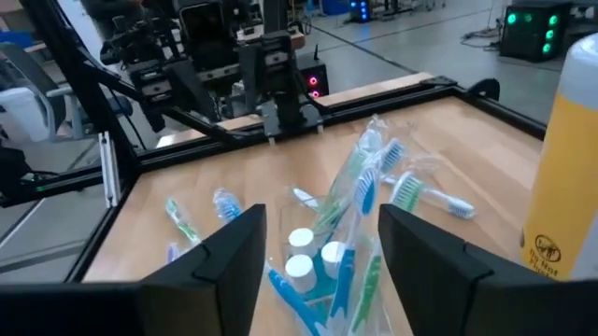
Input: the 3d offset from hand to the station @ [327, 252] in hand frame
[A] 1.4 cm right, 9.7 cm up and 11.1 cm forward
[B] 1.4 cm right, 9.7 cm down and 11.1 cm forward
Output: [B]
